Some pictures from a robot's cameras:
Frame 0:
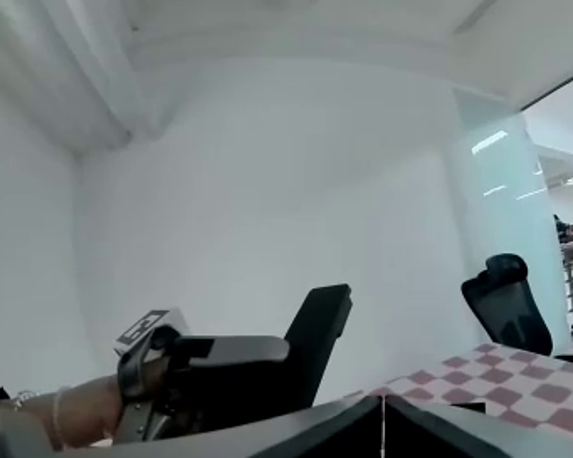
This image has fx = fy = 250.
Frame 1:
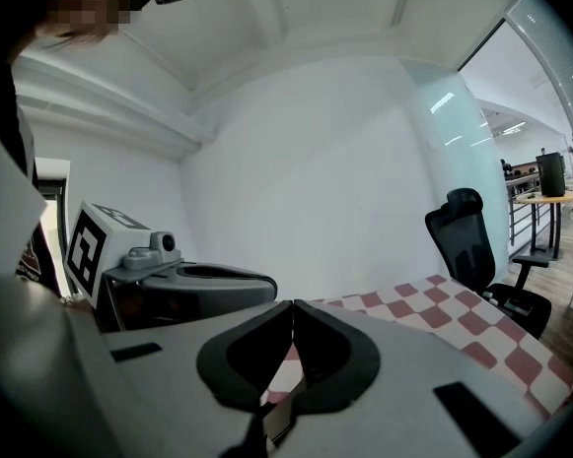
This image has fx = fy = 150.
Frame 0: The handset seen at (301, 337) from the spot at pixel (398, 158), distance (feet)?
4.8 feet.
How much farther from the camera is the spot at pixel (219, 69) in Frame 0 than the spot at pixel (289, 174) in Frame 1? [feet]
1.3 feet.
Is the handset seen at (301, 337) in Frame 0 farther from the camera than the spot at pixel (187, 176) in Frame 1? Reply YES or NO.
NO.
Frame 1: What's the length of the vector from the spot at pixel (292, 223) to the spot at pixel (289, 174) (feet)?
1.2 feet.
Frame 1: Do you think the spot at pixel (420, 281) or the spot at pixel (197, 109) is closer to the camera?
The spot at pixel (420, 281).
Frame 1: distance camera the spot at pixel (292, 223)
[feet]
3.6 feet.
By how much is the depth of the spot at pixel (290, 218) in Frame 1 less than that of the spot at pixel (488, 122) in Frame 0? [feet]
1.2 feet.
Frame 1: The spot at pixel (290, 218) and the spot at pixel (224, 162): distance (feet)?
2.5 feet.
